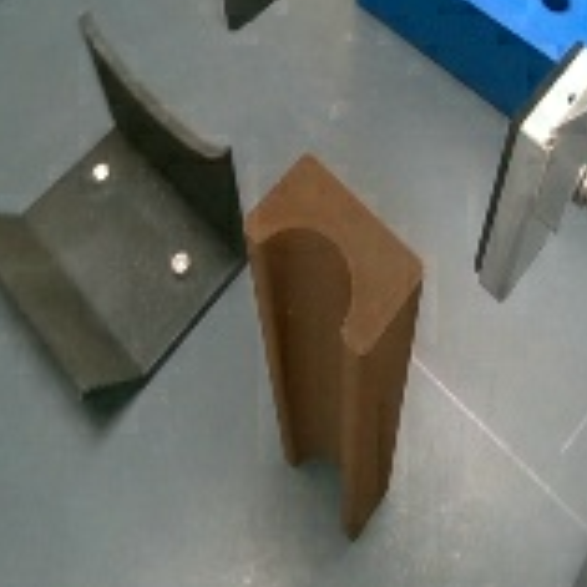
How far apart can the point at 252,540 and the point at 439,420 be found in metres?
0.10

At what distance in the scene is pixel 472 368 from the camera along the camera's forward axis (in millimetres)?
310

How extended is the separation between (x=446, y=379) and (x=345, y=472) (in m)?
0.11

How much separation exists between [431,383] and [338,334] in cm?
12.5

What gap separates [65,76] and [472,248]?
29.4 cm

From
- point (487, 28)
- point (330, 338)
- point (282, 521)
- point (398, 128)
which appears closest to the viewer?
point (330, 338)

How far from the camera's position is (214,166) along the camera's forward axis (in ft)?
0.96

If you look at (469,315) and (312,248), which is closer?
(312,248)

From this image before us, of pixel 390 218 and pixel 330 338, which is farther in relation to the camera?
pixel 390 218

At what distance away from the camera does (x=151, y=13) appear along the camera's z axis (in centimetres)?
43.6

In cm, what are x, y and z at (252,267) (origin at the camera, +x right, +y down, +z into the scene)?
(-1.2, -0.6, 17.9)

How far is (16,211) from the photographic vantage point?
1.217 ft

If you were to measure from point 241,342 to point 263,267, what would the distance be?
0.15 metres

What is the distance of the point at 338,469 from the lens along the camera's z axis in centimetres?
29.6

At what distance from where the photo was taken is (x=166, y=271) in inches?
13.36

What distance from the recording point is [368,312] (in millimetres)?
156

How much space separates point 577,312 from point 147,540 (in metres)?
0.24

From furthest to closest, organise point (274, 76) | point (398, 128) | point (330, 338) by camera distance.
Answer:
point (274, 76) → point (398, 128) → point (330, 338)

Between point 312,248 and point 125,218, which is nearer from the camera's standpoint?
point 312,248

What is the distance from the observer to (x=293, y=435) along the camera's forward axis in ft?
0.89

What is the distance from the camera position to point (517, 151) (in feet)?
0.38

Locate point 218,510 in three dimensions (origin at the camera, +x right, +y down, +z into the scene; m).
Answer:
(-0.035, 0.078, 0.293)

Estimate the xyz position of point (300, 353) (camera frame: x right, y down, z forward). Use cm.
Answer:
(0.3, 1.7, 22.4)
